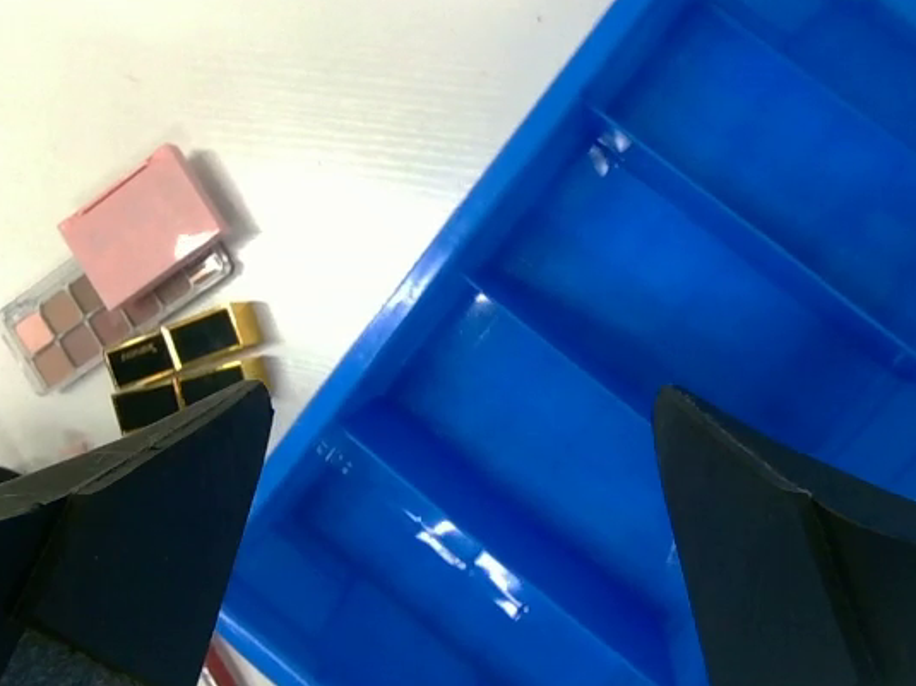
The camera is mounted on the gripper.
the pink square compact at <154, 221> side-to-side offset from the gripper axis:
Left by 6.1 inches
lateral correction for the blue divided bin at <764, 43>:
Right
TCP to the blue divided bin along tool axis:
8.2 inches
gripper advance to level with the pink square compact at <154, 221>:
6.3 inches
